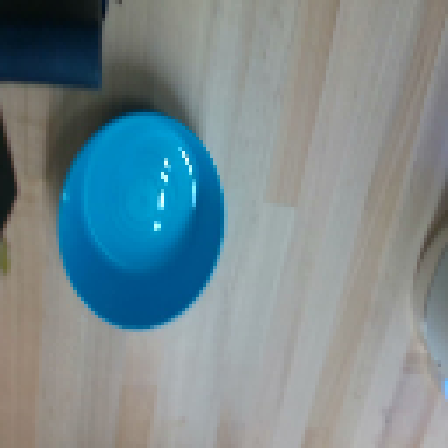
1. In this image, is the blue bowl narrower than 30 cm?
yes
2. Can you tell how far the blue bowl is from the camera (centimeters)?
about 36.4 cm
